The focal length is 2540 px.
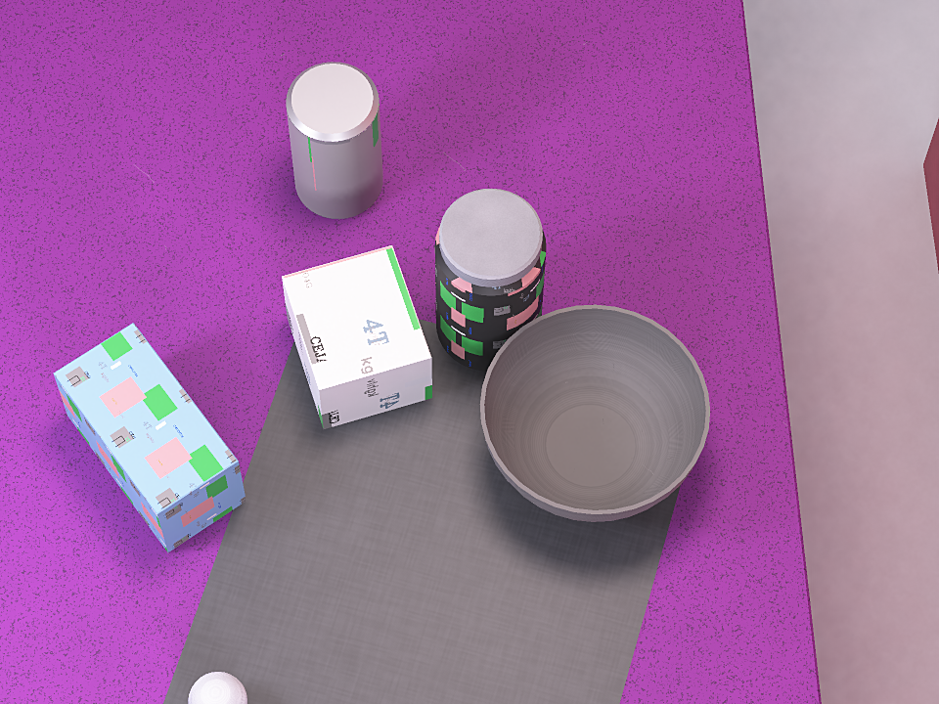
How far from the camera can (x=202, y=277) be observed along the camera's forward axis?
6.136 feet

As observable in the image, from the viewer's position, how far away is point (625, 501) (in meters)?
1.778

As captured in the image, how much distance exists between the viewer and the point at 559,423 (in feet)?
5.956

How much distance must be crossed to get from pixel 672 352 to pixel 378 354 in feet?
0.680

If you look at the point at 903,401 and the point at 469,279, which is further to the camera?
the point at 903,401

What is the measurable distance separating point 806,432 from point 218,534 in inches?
34.30

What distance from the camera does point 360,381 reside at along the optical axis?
1765 mm

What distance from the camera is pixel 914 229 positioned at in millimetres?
2588

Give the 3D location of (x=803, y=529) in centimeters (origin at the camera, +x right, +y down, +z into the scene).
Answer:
(32.2, 17.1, 244.5)

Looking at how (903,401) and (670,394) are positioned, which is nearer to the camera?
(670,394)

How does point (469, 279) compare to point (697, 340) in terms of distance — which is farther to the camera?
point (697, 340)

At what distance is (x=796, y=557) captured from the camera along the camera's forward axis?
1.777 metres

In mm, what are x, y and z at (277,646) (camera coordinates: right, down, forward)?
(-132, 203, 1746)

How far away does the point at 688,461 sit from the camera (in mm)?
1760

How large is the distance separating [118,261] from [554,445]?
0.353 m

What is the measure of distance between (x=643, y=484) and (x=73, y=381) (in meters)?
0.404

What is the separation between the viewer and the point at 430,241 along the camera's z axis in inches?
74.19
